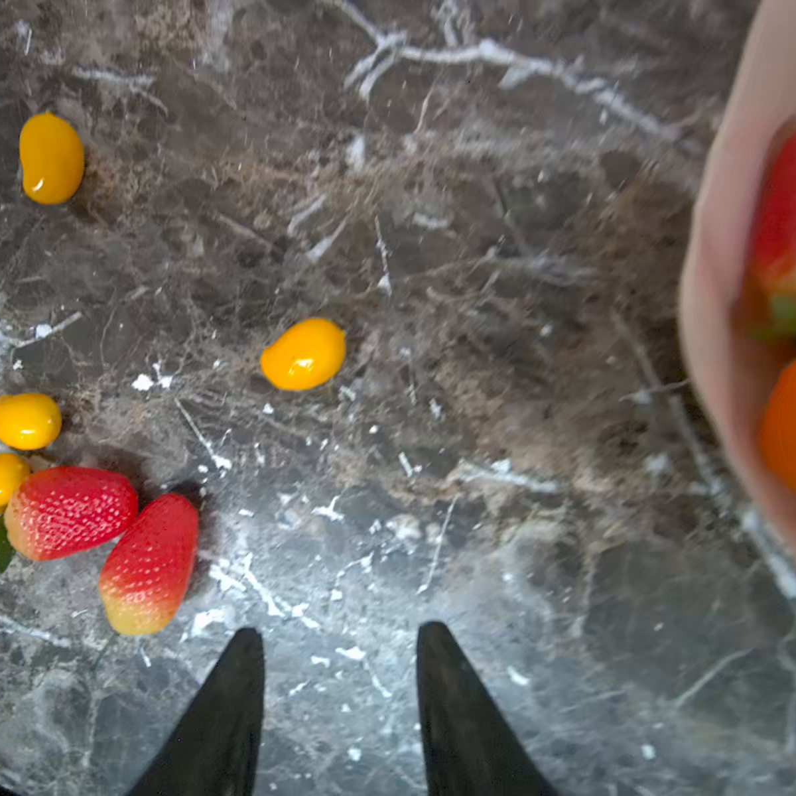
1. Is the red-and-yellow strawberry at (150, 561) narrow enough to go between the gripper's fingers at their full opening of 50 millimetres?
[A] Yes
[B] No
A
2. i want the red-and-yellow strawberry at (150, 561) where the leafy strawberry at (71, 511) is. how far left/right, up/down and forward/back in camera terms?
[A] 39 millimetres left / 19 millimetres up / 7 millimetres forward
[B] 39 millimetres right / 19 millimetres up / 7 millimetres forward
A
